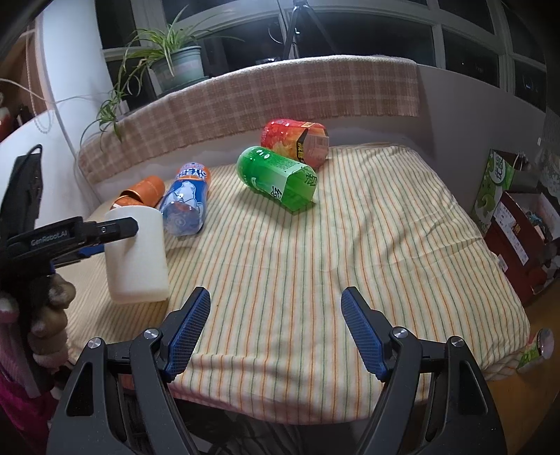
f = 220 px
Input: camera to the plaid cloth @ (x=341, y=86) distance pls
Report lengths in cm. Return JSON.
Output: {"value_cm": 33.1}
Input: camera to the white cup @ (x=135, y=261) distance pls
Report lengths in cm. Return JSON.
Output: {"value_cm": 17.4}
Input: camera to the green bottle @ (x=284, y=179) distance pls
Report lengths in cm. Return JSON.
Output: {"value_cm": 24.8}
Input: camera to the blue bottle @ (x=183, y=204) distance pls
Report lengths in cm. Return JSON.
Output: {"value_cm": 25.4}
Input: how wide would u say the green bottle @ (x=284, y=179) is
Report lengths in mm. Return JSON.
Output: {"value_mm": 55}
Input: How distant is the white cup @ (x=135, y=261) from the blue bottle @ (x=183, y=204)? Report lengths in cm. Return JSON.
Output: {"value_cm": 10.4}
